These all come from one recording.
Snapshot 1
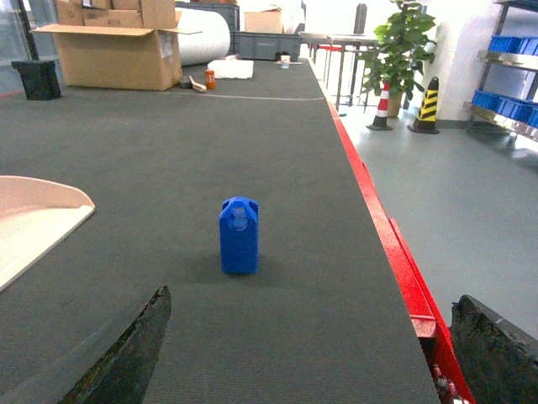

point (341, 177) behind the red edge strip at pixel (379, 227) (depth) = 18.4 cm.
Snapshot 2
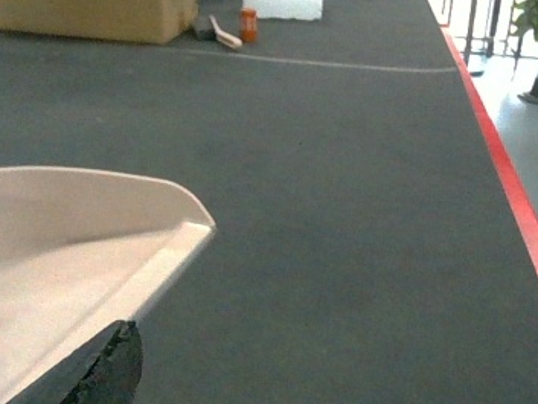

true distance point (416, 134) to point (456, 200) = 23.3 cm.
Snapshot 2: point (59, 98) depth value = 114.4 cm.
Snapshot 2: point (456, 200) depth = 80.9 cm.
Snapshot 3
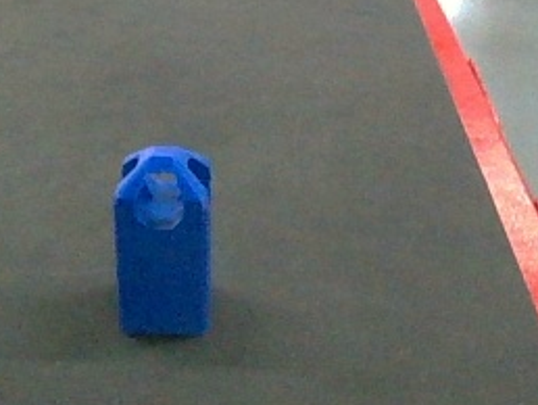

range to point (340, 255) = 50.5 cm.
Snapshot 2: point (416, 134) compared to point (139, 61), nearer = Point (416, 134).
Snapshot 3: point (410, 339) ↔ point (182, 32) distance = 51.2 cm.
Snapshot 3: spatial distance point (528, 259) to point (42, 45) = 51.8 cm.
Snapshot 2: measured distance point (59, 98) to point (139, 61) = 29.2 cm.
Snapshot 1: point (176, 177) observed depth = 70.0 cm.
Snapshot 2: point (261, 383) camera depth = 49.9 cm.
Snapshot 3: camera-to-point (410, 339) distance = 43.9 cm.
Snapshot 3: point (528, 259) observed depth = 51.1 cm.
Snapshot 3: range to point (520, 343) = 44.0 cm.
